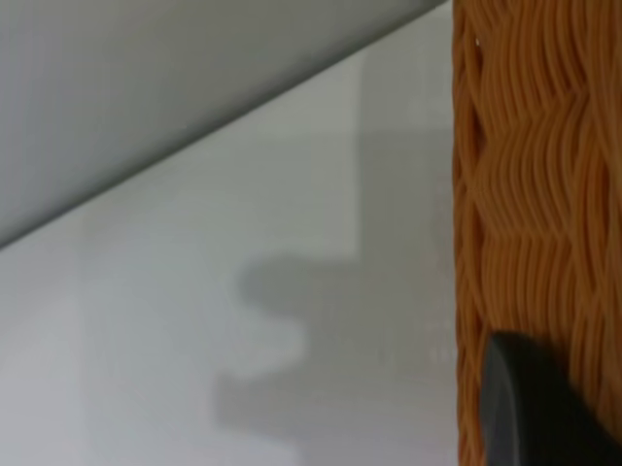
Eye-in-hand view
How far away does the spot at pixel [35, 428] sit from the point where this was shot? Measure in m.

0.319 metres.

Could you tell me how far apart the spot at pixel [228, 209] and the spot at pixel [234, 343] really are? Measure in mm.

74 millimetres.

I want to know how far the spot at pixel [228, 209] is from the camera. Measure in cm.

33.4 centimetres.

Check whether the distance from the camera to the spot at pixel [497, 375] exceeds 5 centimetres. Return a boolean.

True

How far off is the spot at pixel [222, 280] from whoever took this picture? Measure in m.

0.328 metres.

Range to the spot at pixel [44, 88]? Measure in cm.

27.0 centimetres.

